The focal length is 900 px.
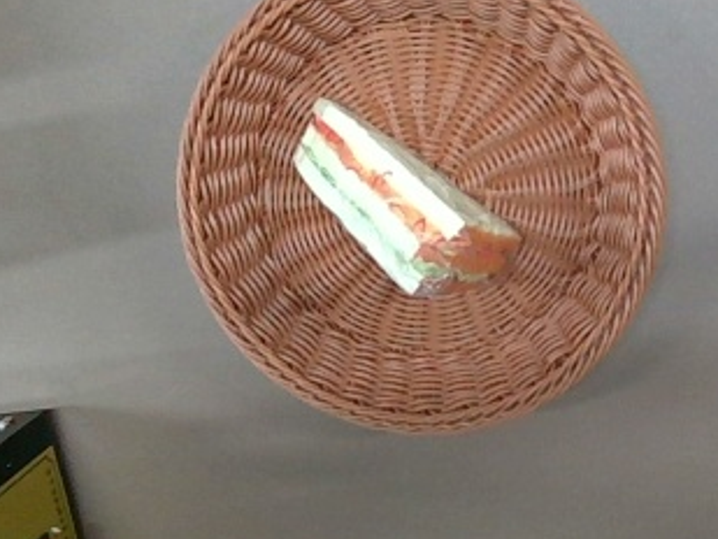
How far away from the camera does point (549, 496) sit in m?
0.624

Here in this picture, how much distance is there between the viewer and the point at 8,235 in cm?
64.7

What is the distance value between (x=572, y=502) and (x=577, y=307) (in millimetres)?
154

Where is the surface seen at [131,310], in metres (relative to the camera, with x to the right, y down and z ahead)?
(-0.151, 0.028, 0.645)

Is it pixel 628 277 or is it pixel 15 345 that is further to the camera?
pixel 15 345

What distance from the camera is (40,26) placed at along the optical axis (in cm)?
61.2

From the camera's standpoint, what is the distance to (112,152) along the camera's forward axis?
62.2 cm

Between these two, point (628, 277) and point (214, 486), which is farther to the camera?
point (214, 486)

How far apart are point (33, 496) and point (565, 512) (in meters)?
0.356

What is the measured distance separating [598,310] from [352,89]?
8.17 inches

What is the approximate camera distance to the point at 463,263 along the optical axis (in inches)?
19.16

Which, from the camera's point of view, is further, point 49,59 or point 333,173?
point 49,59

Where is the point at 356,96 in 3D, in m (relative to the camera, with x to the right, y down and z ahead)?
(0.000, -0.109, 0.576)

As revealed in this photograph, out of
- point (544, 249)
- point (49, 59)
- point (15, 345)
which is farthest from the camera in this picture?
point (15, 345)

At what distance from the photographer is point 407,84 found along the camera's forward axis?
22.38 inches

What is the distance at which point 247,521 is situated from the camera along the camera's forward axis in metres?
0.667

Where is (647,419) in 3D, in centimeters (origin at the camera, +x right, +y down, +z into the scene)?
(19.9, 10.4, 60.0)

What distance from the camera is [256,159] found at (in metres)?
0.594

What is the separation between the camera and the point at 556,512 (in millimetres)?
626

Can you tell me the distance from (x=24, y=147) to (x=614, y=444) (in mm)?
441

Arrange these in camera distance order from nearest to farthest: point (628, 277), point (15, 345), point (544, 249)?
1. point (628, 277)
2. point (544, 249)
3. point (15, 345)

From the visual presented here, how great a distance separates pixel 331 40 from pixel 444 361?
217mm

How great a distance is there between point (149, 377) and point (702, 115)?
0.413 metres
